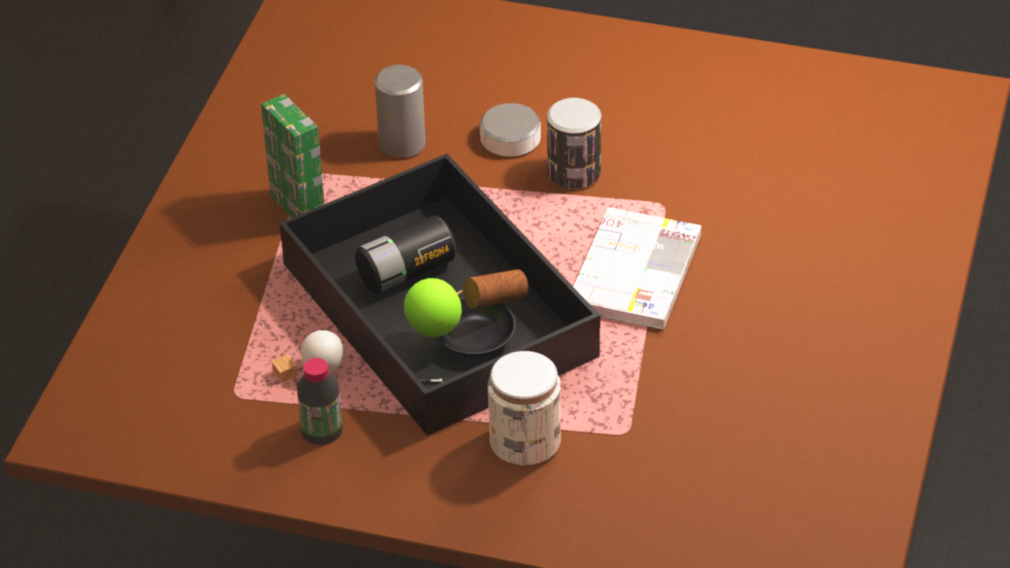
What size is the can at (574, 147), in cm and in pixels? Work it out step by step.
True size ≈ 12.6 cm
Endpoints: (574, 98), (574, 188)
Size in pixels = 188 - 98 = 90 px
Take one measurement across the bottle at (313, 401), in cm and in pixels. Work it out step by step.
True size ≈ 5.1 cm
Endpoints: (298, 403), (339, 399)
Size in pixels = sqrt((339 - 298)^2 + (403 - 399)^2) = 41 px
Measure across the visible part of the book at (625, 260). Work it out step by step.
True size ≈ 13.5 cm
Endpoints: (591, 247), (681, 283)
Size in pixels = sqrt((681 - 591)^2 + (283 - 247)^2) = 97 px
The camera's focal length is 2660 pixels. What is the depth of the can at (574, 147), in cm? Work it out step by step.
Depth = focal length * true size / size in pixels = 2660 * 12.6 / 90 = 372.4 cm
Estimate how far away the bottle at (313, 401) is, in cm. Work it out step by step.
Depth = focal length * true size / size in pixels = 2660 * 5.1 / 41 = 330.9 cm
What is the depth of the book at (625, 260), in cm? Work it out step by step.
Depth = focal length * true size / size in pixels = 2660 * 13.5 / 97 = 370.2 cm
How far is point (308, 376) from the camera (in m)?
3.271
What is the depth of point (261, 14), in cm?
398.4
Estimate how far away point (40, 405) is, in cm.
339.4
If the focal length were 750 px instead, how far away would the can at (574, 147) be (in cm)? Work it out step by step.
Depth = focal length * true size / size in pixels = 750 * 12.6 / 90 = 105.0 cm
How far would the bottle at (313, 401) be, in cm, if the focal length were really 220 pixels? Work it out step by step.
Depth = focal length * true size / size in pixels = 220 * 5.1 / 41 = 27.4 cm
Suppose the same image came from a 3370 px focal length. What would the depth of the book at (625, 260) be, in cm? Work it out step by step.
Depth = focal length * true size / size in pixels = 3370 * 13.5 / 97 = 469.0 cm
